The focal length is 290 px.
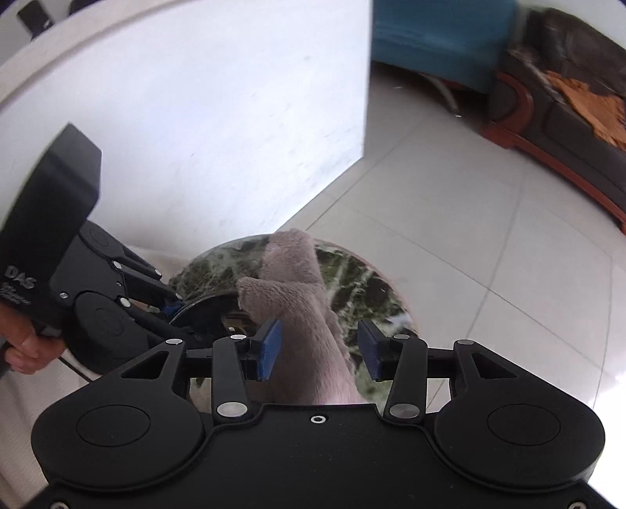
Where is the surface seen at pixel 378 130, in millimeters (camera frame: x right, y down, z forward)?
(306, -620, 1352)

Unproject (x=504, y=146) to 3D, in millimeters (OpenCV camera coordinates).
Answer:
(1039, -600, 1298)

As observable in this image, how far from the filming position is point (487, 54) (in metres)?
1.23

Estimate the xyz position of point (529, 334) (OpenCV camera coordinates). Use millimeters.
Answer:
(696, 262, 750)

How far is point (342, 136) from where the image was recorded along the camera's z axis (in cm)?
101.1

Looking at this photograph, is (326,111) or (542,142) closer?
(326,111)

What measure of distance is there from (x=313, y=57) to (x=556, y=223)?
122.2cm

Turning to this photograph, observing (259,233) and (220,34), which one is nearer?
(220,34)

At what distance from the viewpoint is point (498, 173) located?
3.879ft

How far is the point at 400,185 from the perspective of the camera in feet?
3.70

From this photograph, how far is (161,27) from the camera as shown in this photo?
33.4 cm

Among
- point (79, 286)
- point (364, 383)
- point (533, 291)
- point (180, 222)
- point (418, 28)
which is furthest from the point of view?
point (418, 28)

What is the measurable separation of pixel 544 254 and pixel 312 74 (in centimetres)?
107.7

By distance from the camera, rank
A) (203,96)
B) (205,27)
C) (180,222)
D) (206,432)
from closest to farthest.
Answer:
(206,432), (205,27), (203,96), (180,222)

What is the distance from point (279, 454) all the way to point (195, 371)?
0.05 meters

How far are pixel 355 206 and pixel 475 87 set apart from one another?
109.9 centimetres

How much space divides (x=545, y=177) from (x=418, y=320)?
3.874 feet

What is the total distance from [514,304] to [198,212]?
100.3 cm

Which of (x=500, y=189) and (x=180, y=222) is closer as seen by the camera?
(x=180, y=222)

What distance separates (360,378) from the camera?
242mm

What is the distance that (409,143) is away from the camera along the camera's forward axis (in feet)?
4.25

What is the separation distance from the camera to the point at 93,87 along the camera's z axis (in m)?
0.31

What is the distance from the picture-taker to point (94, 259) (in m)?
0.15
